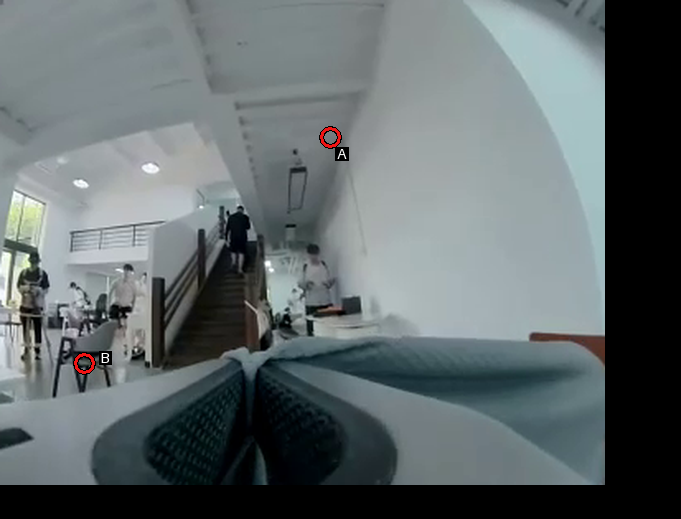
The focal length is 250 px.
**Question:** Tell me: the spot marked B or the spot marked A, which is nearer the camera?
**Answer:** the spot marked B

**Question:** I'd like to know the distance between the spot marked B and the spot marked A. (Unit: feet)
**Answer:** around 11 feet

